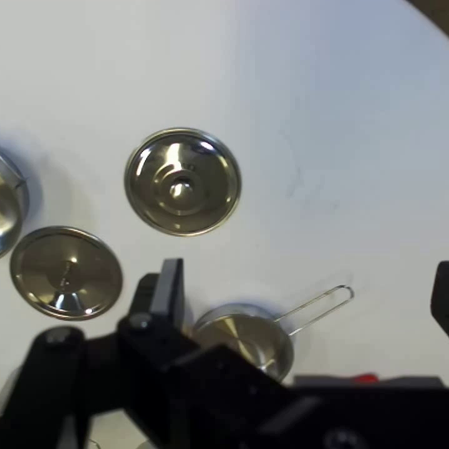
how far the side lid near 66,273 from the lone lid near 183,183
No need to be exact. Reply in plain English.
Looks like 14 centimetres.
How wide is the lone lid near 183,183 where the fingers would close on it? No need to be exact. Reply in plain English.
That'd be about 9 centimetres.
